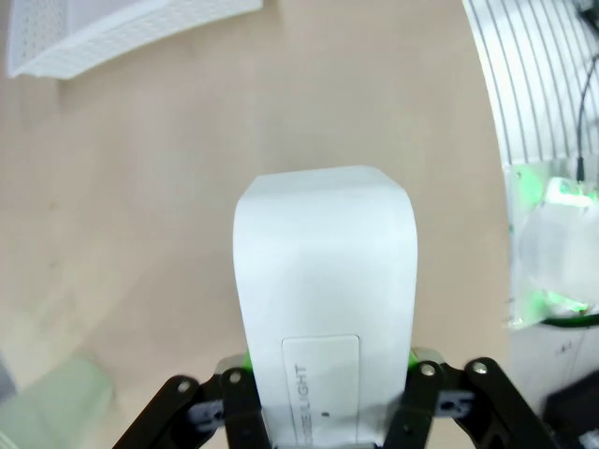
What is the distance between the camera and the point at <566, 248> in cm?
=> 30.7 centimeters
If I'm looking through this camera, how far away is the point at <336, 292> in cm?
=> 8.6 centimeters
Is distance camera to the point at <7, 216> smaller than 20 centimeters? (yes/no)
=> no
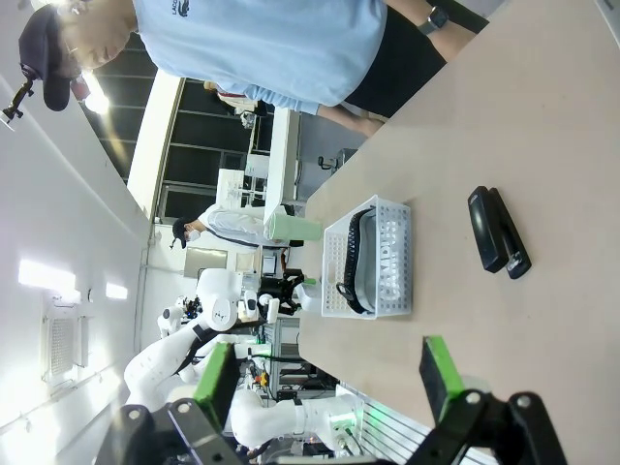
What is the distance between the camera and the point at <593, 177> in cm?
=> 26.2 centimeters
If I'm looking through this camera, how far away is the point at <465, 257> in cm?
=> 45.8 centimeters
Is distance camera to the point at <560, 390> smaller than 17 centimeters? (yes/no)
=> no
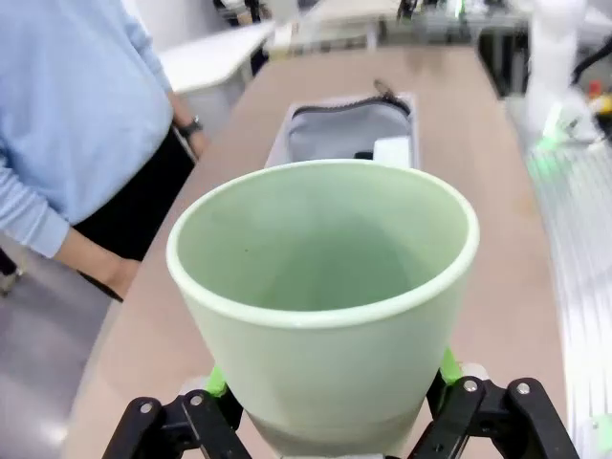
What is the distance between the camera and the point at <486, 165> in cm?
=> 47.8 centimeters
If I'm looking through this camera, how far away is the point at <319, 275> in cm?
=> 14.6 centimeters
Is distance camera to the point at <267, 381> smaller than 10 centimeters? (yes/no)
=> yes
